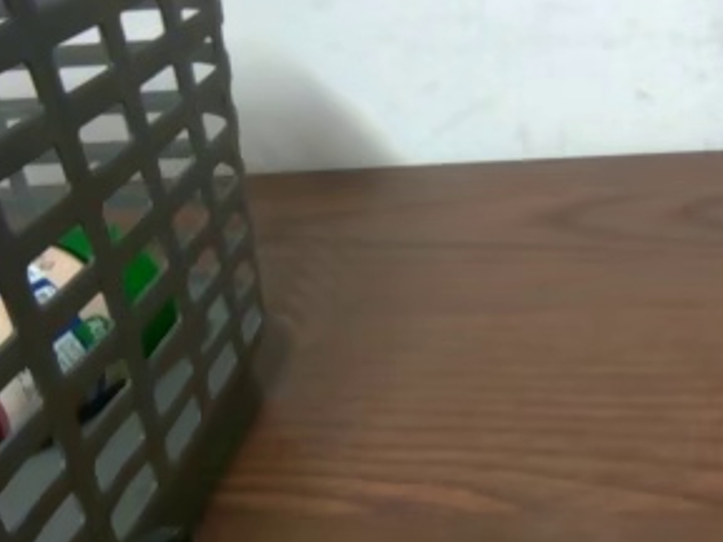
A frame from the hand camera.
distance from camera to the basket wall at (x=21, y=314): 227 mm
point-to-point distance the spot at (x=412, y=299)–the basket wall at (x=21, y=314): 268 mm
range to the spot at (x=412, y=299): 470 mm
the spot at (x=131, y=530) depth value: 309 mm
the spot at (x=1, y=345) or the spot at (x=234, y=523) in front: the spot at (x=1, y=345)
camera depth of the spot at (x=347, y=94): 621 mm
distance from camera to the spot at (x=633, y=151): 584 mm
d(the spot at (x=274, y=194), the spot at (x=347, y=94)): 93 mm
